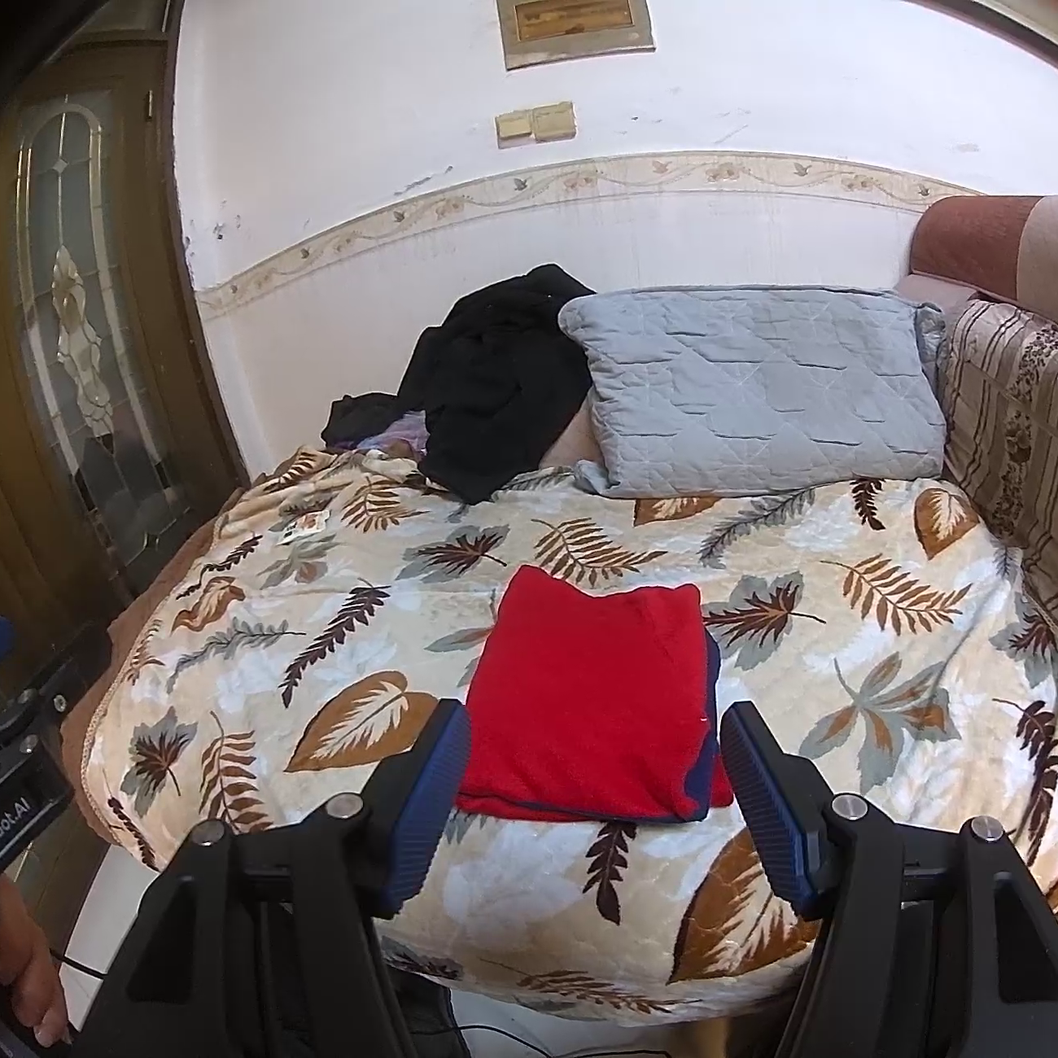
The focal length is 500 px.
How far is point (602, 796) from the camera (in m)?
0.325
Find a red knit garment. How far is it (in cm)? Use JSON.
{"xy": [588, 696], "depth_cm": 38.3}
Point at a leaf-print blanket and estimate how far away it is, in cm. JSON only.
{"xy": [877, 626], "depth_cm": 46.8}
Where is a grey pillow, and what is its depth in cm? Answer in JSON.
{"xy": [724, 391], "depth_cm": 67.4}
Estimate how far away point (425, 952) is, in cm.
29.9
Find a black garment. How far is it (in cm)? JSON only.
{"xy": [498, 383], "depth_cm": 81.0}
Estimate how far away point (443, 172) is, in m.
0.817
